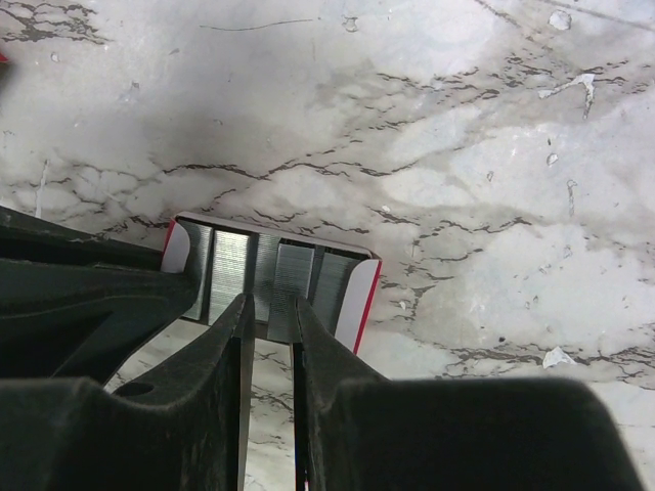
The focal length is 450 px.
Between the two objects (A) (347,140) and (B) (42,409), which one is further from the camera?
(A) (347,140)

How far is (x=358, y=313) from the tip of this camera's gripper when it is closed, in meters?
0.029

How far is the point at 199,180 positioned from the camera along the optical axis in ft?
0.497

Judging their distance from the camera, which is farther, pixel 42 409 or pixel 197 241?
pixel 197 241

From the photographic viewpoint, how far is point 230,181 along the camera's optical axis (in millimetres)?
151

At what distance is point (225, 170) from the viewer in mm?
150

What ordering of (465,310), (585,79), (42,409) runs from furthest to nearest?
(465,310) > (585,79) > (42,409)

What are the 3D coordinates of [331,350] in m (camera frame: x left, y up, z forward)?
(-0.001, -0.022, 0.094)

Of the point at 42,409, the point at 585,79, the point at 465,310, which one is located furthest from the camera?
the point at 465,310

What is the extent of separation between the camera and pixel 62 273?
10.0 centimetres

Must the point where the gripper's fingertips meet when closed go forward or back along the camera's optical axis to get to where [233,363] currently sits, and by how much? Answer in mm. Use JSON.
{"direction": "back", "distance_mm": 57}

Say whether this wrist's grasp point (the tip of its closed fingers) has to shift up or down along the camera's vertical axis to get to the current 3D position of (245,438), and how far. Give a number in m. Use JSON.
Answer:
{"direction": "down", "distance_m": 0.029}

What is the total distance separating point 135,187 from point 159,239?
0.020 meters

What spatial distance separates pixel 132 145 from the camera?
149 mm

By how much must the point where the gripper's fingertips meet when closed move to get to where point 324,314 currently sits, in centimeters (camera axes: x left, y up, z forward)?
(-1.7, -0.4, 0.3)

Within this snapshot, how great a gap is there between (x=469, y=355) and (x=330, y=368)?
96mm

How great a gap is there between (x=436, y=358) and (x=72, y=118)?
0.511 ft

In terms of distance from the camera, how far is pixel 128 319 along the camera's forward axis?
4.95 inches

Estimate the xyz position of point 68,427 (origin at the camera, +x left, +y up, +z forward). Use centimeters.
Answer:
(1.9, -1.3, 3.0)

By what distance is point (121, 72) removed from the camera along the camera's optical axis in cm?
14.3

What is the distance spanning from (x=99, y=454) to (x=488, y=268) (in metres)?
0.140

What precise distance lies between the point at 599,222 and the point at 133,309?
0.484ft

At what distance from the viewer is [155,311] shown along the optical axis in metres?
0.133

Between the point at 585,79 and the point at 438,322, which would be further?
the point at 438,322

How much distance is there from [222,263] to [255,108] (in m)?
0.053

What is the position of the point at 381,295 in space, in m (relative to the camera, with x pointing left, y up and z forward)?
(-0.019, -0.018, 0.159)

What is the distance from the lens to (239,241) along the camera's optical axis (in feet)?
0.485
